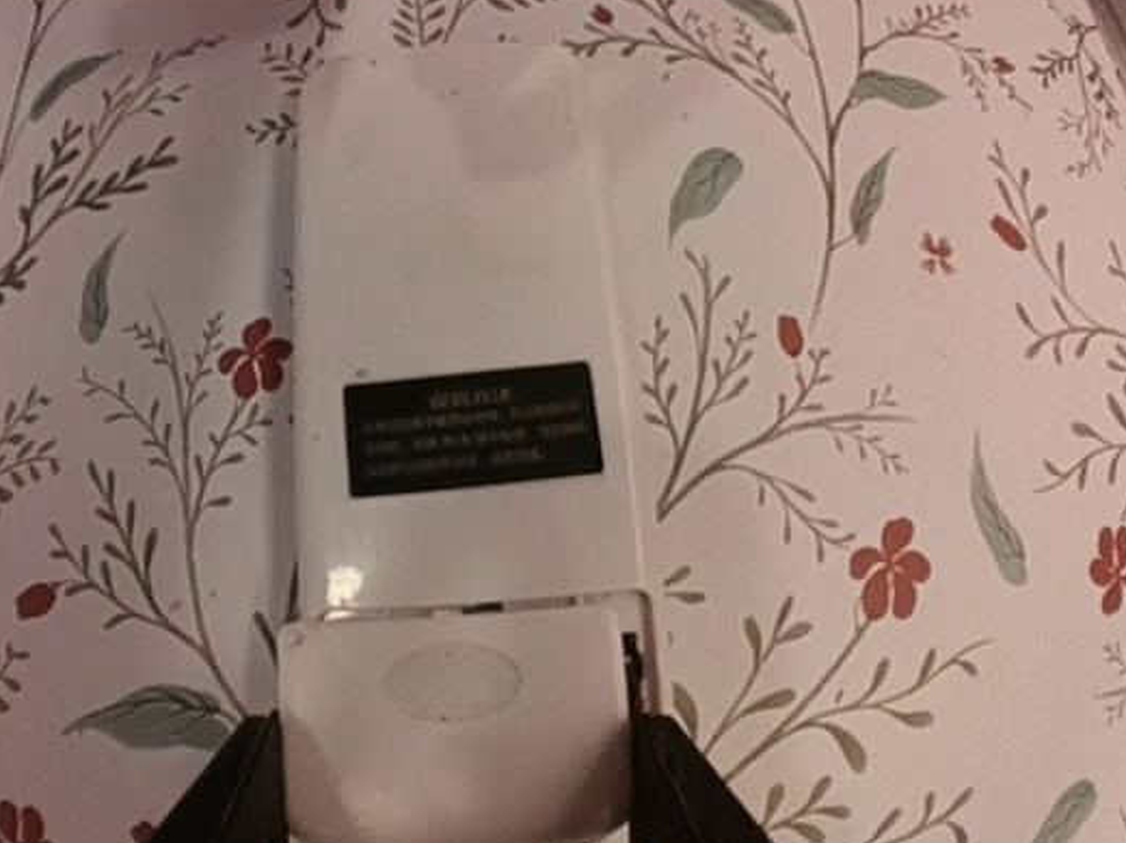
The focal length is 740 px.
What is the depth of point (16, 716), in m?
0.110
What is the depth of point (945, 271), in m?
0.134
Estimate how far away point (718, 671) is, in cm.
11.1
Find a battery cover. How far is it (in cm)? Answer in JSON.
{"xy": [452, 718], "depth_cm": 9.3}
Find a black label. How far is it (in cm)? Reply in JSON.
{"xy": [472, 429], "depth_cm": 10.7}
